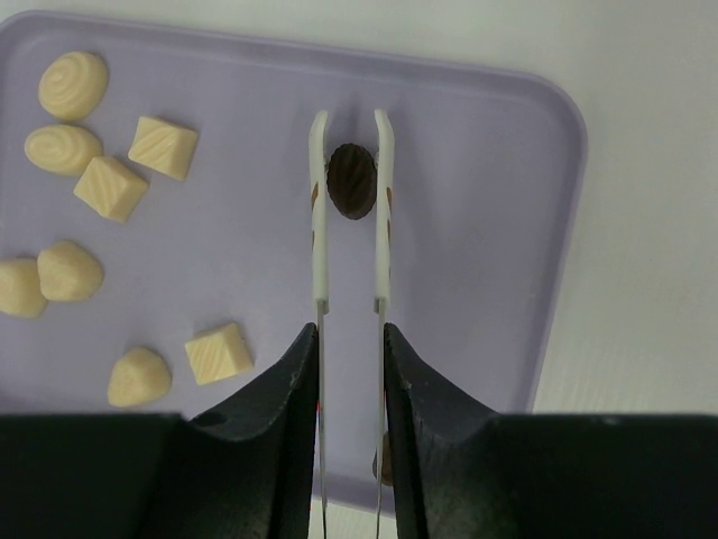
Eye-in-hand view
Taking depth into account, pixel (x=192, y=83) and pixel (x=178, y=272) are 99 mm apart.
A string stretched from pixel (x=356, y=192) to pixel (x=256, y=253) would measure 64 mm.
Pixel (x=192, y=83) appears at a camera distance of 225 mm.
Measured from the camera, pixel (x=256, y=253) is 229 mm away.
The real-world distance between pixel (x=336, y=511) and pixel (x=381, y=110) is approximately 212 mm.
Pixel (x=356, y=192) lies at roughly 204 mm from the camera.
